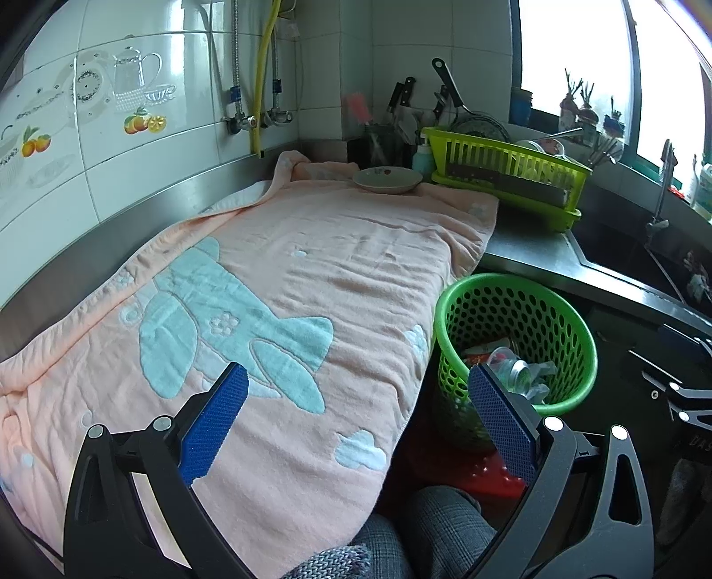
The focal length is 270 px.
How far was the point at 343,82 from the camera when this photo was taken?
2.069ft

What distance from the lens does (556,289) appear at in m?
0.413

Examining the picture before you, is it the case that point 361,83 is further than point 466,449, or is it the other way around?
point 361,83

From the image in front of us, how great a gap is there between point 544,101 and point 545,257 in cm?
66.4

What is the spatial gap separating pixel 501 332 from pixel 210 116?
2.566ft

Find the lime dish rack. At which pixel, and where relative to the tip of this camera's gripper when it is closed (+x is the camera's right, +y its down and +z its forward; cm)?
(503, 172), offset (33.1, -29.8, 39.1)

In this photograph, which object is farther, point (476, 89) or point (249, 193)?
point (476, 89)

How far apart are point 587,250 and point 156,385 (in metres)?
0.815

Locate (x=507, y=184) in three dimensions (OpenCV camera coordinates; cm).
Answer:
(33.9, -23.3, 52.3)

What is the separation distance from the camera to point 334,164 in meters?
0.731

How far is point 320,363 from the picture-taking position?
0.846 ft

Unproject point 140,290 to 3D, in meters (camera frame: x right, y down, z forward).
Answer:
(-0.360, 0.004, 0.350)

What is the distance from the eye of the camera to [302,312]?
31.5cm

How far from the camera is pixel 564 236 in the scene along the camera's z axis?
517mm

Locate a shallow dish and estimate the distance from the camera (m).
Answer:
(387, 179), 0.705 m

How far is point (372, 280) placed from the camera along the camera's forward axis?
36.0 cm

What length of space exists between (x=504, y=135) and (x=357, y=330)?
623mm

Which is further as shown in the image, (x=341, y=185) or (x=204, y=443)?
(x=341, y=185)

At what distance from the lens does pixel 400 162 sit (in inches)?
31.36

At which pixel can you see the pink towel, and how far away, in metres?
[289, 276], 0.372 metres
